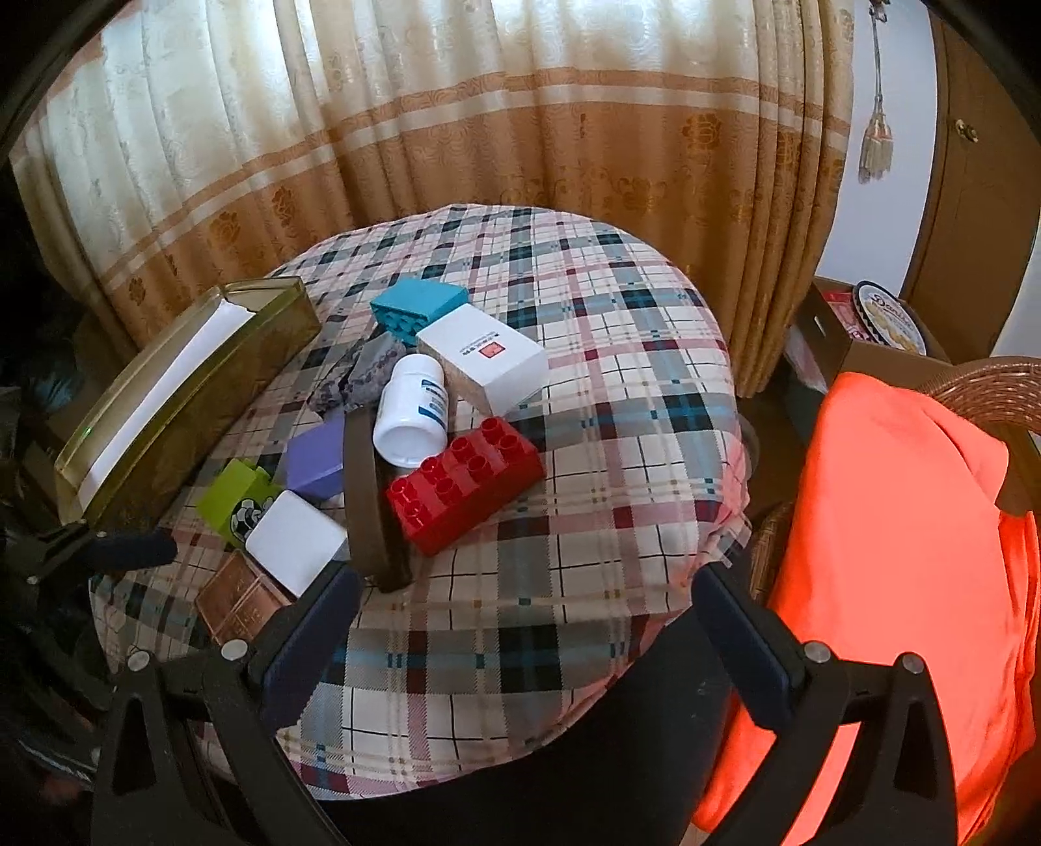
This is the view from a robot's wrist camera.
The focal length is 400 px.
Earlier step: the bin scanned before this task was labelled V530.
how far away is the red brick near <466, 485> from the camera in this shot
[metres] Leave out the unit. 0.16
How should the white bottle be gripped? Gently around its body, without crushing it.
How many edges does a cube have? A cube has 12 edges.
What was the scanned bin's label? The scanned bin was labelled V530.
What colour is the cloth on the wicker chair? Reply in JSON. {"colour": "orange"}
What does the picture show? A gripper's view of a table with a plaid cloth, holding a cluster of small blocks, boxes and a bottle, with curtains behind and an orange cloth over a wicker seat on the right.
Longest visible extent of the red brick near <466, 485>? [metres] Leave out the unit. 0.06
